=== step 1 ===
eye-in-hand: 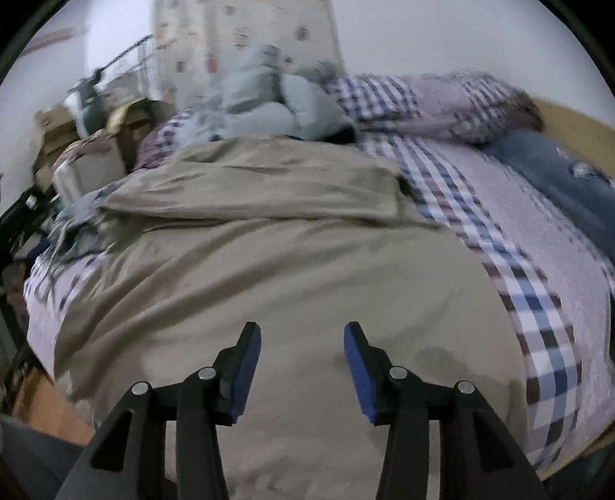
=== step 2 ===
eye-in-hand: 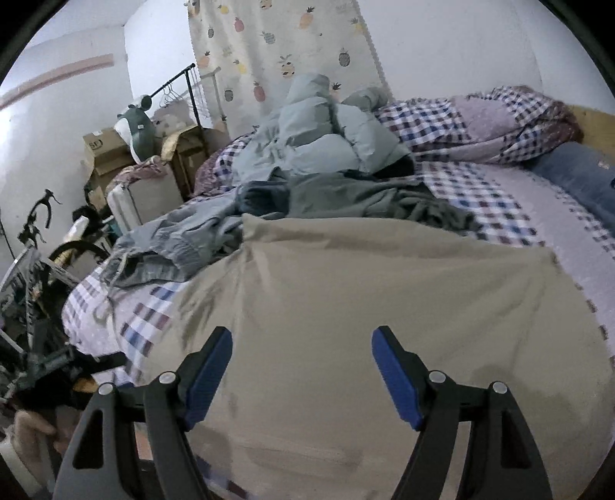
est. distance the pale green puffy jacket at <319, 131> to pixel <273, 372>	61.8 cm
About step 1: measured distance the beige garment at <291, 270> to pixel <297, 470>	16.6 cm
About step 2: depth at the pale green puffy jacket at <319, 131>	58.6 cm
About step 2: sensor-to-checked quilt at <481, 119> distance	54.6 cm
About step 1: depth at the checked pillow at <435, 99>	60.7 cm
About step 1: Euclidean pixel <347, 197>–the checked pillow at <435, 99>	74.7 cm
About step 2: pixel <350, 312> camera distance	22.9 cm
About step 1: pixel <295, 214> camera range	28.3 cm
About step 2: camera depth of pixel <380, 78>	92.5 cm
